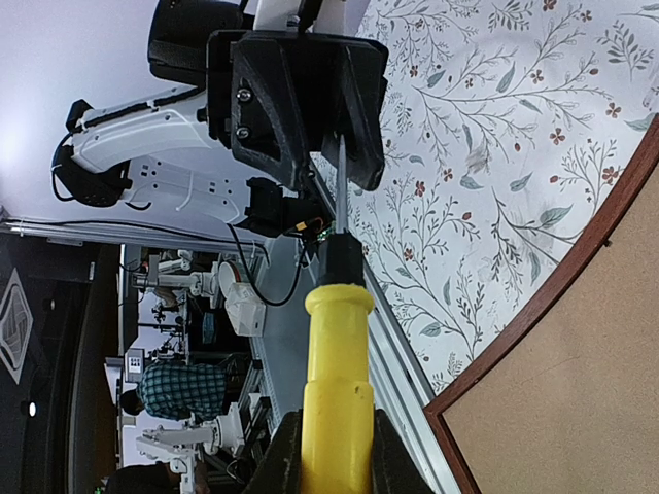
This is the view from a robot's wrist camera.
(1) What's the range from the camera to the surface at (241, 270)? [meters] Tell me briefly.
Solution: From where the picture was taken, the surface at (241, 270) is about 1.012 m away.
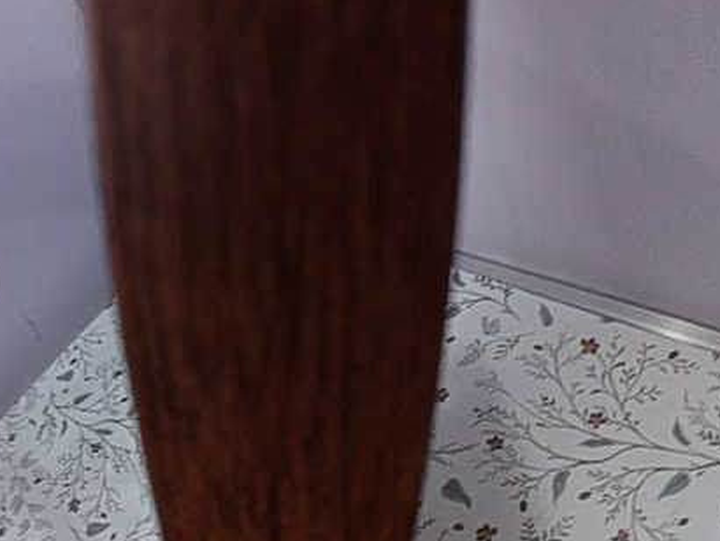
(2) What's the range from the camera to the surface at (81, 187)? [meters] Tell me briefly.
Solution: From where the picture was taken, the surface at (81, 187) is about 0.797 m away.
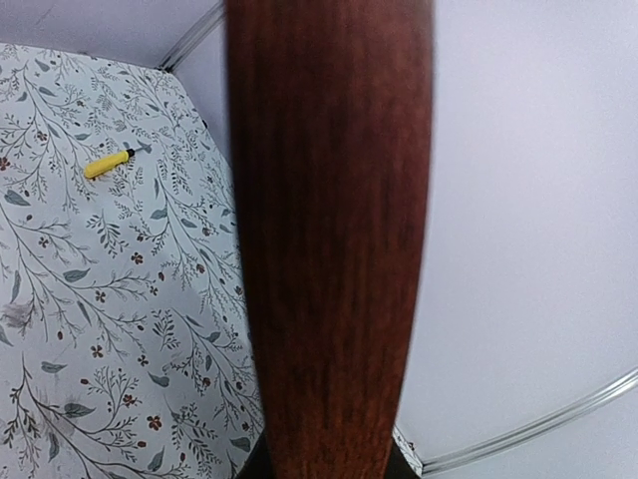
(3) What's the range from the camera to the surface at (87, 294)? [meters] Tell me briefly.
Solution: From where the picture was taken, the surface at (87, 294) is about 0.297 m away.
